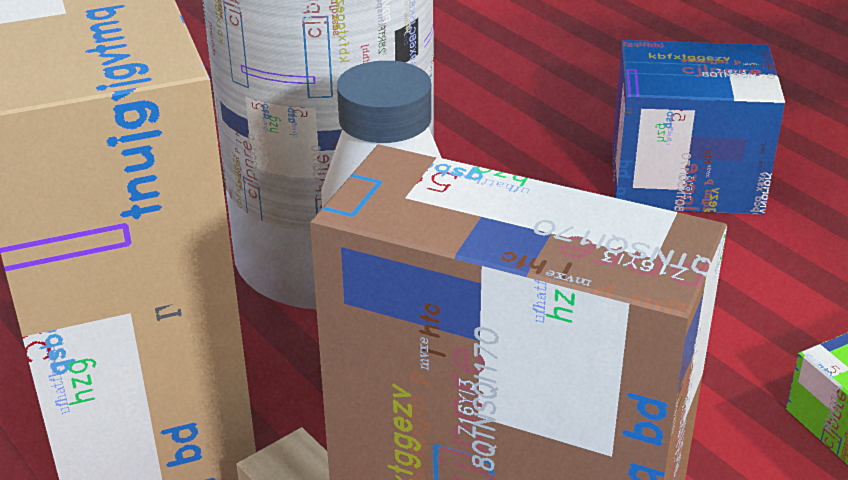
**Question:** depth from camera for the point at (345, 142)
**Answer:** 16.0 inches

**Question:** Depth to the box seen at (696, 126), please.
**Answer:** 21.6 inches

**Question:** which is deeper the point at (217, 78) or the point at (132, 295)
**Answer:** the point at (217, 78)

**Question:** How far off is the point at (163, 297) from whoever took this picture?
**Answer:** 15.3 inches

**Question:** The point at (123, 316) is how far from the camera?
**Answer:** 15.3 inches

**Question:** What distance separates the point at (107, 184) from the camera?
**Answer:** 14.2 inches

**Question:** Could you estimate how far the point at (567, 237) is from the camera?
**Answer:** 11.4 inches

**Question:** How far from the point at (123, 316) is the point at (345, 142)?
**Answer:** 3.5 inches

